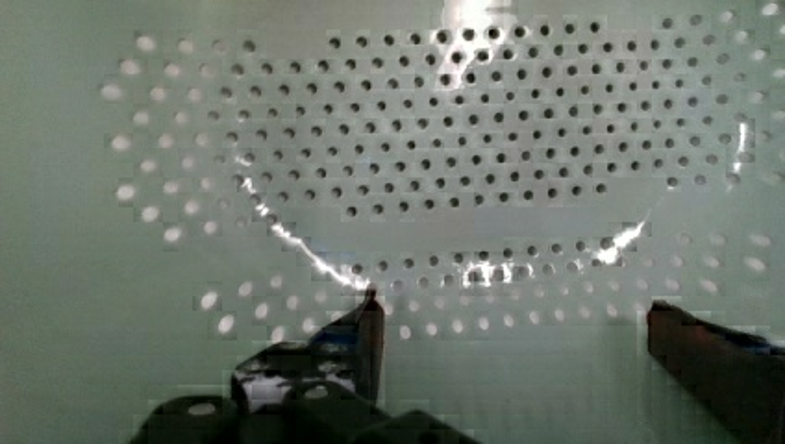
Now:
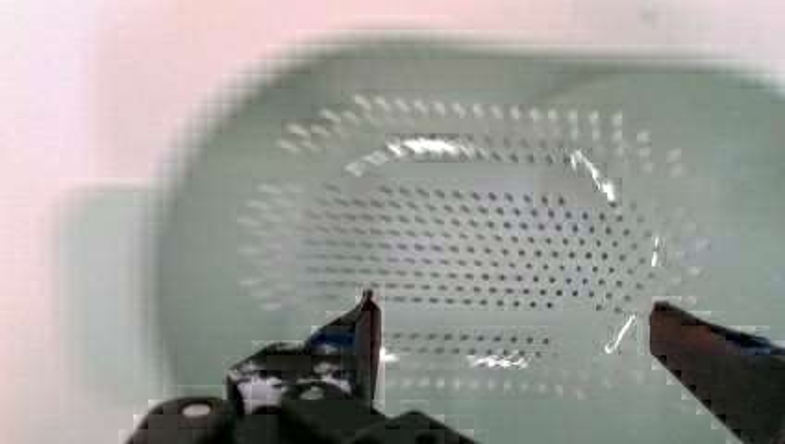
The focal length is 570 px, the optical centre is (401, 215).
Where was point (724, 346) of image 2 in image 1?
on the gripper
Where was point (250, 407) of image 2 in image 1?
on the gripper
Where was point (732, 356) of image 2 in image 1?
on the gripper
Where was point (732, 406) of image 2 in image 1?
on the gripper
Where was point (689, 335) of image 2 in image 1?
on the gripper
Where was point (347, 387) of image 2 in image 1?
on the gripper
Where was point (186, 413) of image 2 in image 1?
on the gripper
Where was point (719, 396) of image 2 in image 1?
on the gripper
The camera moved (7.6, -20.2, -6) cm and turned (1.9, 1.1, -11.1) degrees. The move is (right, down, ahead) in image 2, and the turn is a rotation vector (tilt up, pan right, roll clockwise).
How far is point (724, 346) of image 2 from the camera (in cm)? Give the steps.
In image 1: it moves with the camera, so can't triangulate
Depth by eye ≈ 13.5 cm
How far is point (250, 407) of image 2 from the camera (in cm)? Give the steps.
In image 1: it moves with the camera, so can't triangulate
Depth by eye ≈ 10.6 cm
